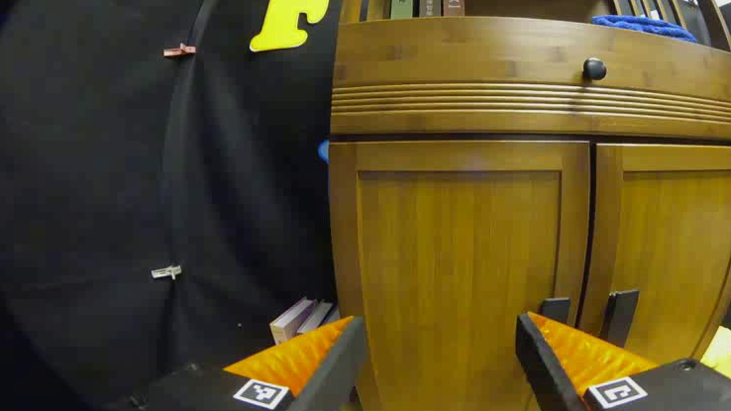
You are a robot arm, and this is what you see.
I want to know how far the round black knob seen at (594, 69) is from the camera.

0.224 m

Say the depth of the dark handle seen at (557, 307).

0.267 m

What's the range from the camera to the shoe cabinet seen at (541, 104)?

0.265 m

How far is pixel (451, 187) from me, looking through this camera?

0.311 m

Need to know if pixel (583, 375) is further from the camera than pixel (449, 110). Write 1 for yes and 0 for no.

0

